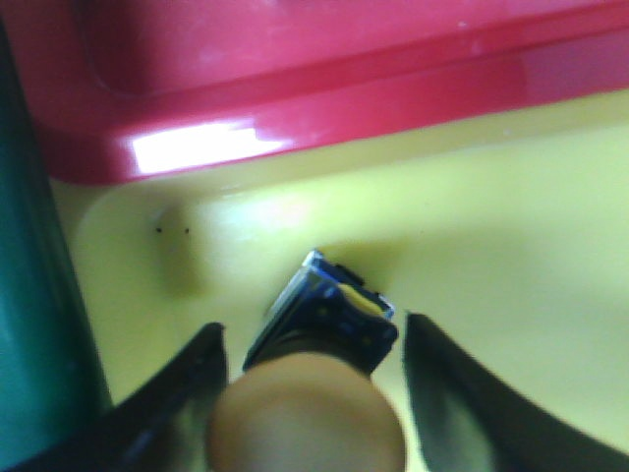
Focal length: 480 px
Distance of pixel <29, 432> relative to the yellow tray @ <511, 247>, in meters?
0.142 m
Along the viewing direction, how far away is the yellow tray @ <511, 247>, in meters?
0.160 m
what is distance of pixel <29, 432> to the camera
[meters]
0.104 m
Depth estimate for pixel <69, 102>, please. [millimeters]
135 mm
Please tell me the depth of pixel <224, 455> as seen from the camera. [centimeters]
8.7 cm
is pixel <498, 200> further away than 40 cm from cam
no
